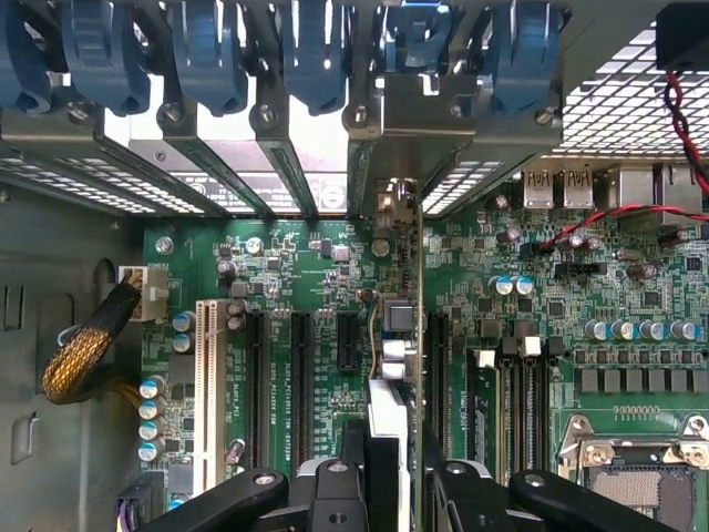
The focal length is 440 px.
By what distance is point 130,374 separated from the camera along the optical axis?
0.195 m

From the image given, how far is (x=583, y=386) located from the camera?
0.201m

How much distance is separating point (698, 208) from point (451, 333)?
114 millimetres

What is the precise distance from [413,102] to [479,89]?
1.4cm

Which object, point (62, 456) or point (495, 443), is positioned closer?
point (62, 456)

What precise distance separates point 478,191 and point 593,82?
1.84 inches

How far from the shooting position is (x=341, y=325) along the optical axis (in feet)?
0.655

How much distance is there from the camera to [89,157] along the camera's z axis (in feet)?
0.343

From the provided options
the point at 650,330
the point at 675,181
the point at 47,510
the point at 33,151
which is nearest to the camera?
the point at 33,151

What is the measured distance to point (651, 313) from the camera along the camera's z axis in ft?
0.674

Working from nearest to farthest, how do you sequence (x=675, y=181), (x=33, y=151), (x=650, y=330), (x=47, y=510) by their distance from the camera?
(x=33, y=151), (x=47, y=510), (x=675, y=181), (x=650, y=330)

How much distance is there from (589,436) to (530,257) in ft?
0.288

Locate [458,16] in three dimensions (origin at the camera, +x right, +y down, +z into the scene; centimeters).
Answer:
(2.0, -4.9, 8.3)

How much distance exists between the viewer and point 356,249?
0.205 meters

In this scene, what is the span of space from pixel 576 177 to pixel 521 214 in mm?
28

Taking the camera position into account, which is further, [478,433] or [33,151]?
[478,433]

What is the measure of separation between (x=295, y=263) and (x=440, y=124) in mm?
123

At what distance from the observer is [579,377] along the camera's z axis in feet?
0.668

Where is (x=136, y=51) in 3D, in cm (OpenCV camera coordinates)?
(-4.3, -4.4, 8.6)

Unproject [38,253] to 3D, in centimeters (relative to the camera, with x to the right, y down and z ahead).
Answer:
(-10.7, -0.6, 14.6)

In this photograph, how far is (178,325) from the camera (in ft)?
0.643

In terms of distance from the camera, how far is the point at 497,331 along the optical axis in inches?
7.95
